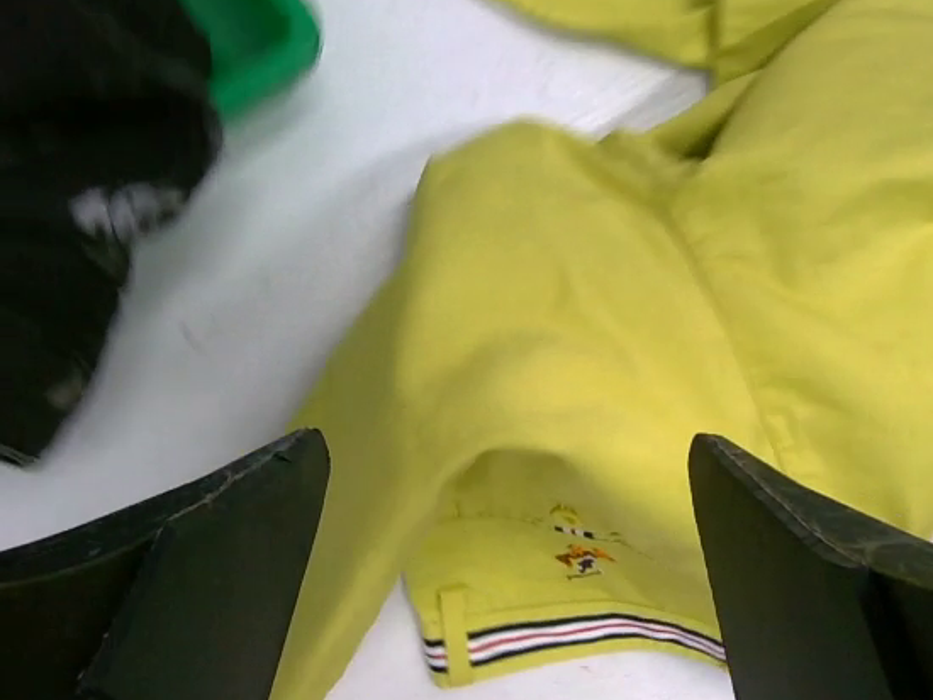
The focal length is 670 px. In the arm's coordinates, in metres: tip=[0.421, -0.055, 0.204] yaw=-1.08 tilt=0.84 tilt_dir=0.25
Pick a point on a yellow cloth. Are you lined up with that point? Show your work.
Yellow cloth: at (782, 270)
Spot straight below the gripper: (421, 378)
Error right in the picture ≈ 0.156 m
Error up in the picture ≈ 0.053 m
Picture right, in the arm's axes = (cos(yaw), sin(yaw)) = (cos(-1.08), sin(-1.08)) = (0.471, -0.882)
Picture up, in the arm's axes = (-sin(yaw), cos(yaw)) = (0.882, 0.471)
Move = error right · picture right + error up · picture up = 0.156 · (0.471, -0.882) + 0.053 · (0.882, 0.471) = (0.120, -0.113) m
Goal = tip + move = (0.421, -0.055) + (0.120, -0.113) = (0.541, -0.168) m
Length of the move = √(0.120² + (-0.113)²) = 0.165 m
Lined up (within 0.02 m)? 0.165 ≥ 0.02, so no
